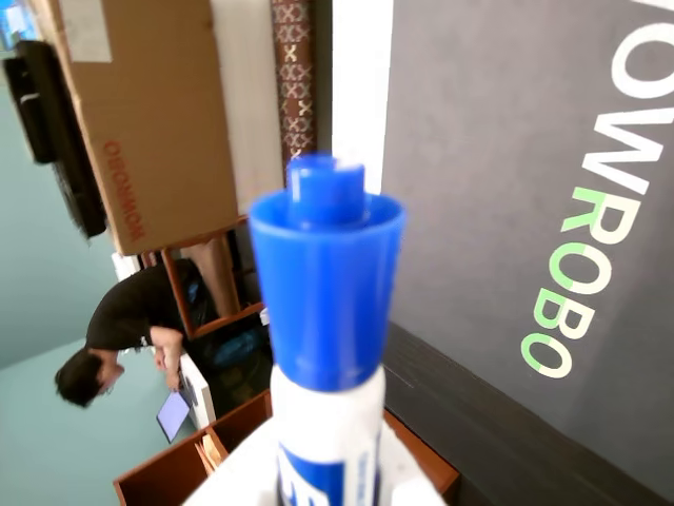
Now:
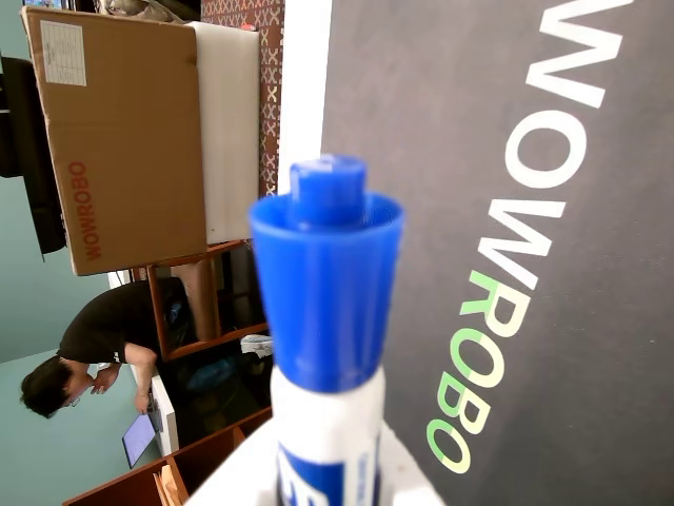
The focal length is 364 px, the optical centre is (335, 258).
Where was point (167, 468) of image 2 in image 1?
[208, 438]
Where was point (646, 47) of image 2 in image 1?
out of view
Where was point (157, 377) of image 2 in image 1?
[185, 356]
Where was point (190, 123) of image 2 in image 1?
[213, 92]
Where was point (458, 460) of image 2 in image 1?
[558, 366]
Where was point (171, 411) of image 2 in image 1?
[205, 385]
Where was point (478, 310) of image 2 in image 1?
[582, 223]
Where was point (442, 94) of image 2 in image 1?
[537, 18]
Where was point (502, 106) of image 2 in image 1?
[606, 25]
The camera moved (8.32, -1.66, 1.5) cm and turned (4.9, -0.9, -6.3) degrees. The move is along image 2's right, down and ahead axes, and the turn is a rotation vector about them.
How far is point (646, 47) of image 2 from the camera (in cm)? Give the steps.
Match in image 1: out of view, so can't triangulate
Depth ≈ 14.9 cm
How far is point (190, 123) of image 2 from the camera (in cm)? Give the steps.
Match in image 1: (213, 92)
Lens distortion: small
Corrected for the turn = (213, 92) rotated by (-4.9, 0.9, 6.3) degrees = (240, 117)
Disparity in x = 240 - 190 = 50 px
Pixels from centre = 240 - 335 = -95 px
Depth = (focal length × move right - pixels from centre × move ahead) / disparity = (364 × 8.32 - (-95) × 1.5) / 50 = (3028.48 - (-142.5)) / 50 = 3170.98 / 50 = 63.4 cm
